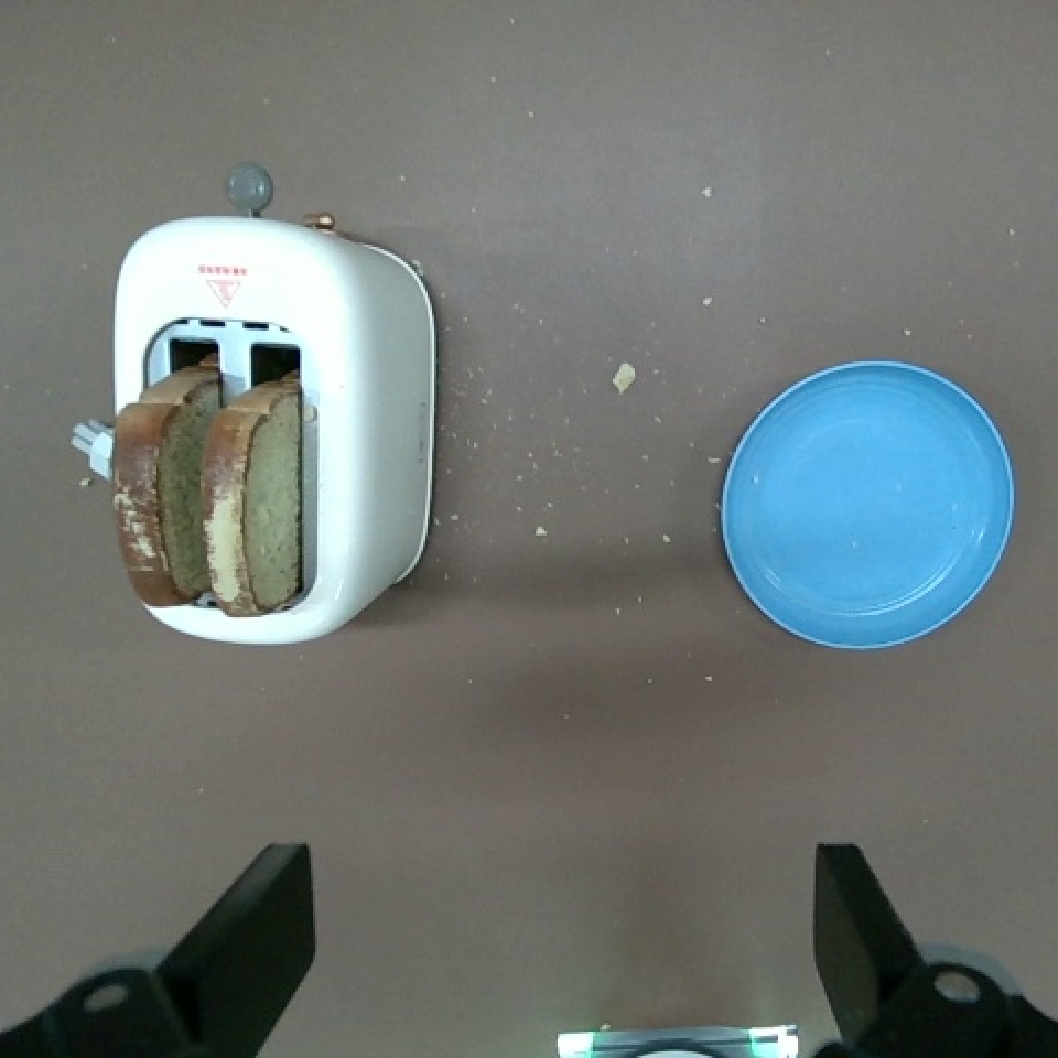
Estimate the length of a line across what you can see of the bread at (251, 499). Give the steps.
True span ≈ 10.5 cm
Edges: (251, 389), (251, 613)
Span in pixels = 613 - 389 = 224 px
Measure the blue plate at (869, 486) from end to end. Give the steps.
True span ≈ 19.6 cm
Edges: (724, 504), (1012, 504)
Span in pixels = 1012 - 724 = 288 px
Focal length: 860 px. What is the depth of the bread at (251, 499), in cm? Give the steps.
Distance from the camera = focal length × true span / span in pixels = 860 × 10.5 / 224 = 40.3 cm
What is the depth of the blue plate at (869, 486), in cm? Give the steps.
Distance from the camera = focal length × true span / span in pixels = 860 × 19.6 / 288 = 58.5 cm
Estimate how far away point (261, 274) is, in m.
0.414
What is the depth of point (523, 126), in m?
0.551
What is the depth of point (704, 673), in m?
0.629
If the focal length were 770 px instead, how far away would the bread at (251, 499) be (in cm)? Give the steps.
Distance from the camera = focal length × true span / span in pixels = 770 × 10.5 / 224 = 36.1 cm
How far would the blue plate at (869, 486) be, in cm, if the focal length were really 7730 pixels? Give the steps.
Distance from the camera = focal length × true span / span in pixels = 7730 × 19.6 / 288 = 526.1 cm
